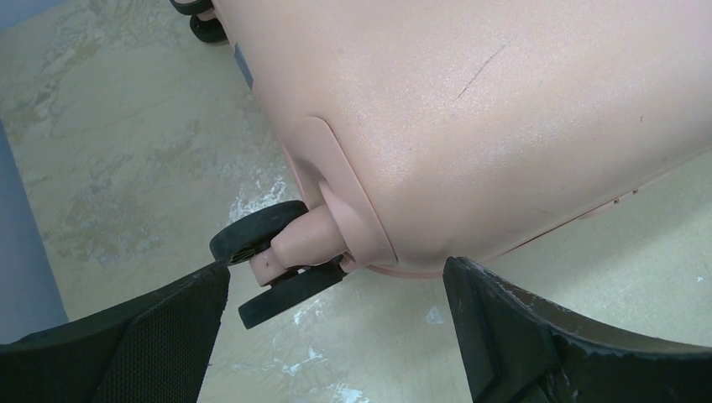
1. Say the depth of the surface at (47, 104). [m] Roughly is fine. Format: JSON
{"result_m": 0.41}
2. From where this photo was taken, how far away is the surface at (214, 172) in m? Roughly is fine. Format: JSON
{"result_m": 0.39}
3. Which object lies further away from the lens, the surface at (403, 51) or the surface at (16, 244)? Format: JSON
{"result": "surface at (16, 244)"}
4. In three-dimensional space, how far apart are the surface at (403, 51) and the surface at (16, 244) in m? Roughly is fine. Format: JSON
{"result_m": 0.45}
5. How far into the scene is the surface at (453, 236), counting from the camera in m? Roughly is fine. Format: JSON
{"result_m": 0.15}
